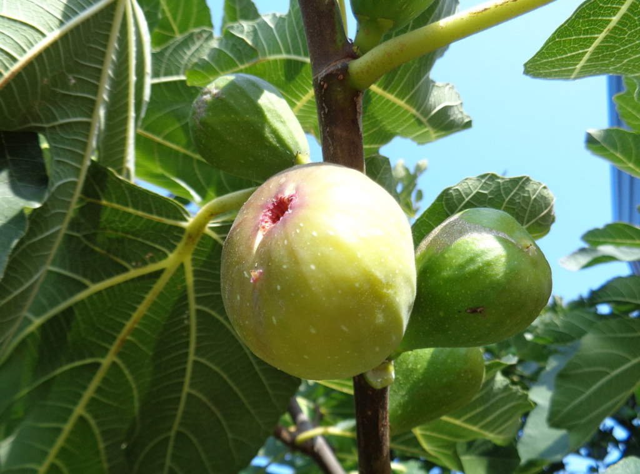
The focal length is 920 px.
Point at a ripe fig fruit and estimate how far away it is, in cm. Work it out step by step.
Location: (319, 272)
Opposite edges: (315, 163), (324, 378)
Size in the image = √((324 − 315)² + (378 − 163)²) = 215 px
Real size ≈ 5.0 cm
Distance = focal length × real size / size in the image = 920 × 5.0 / 215 = 21.4 cm
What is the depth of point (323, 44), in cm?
25.4
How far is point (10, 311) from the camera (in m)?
0.295
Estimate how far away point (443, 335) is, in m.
0.249
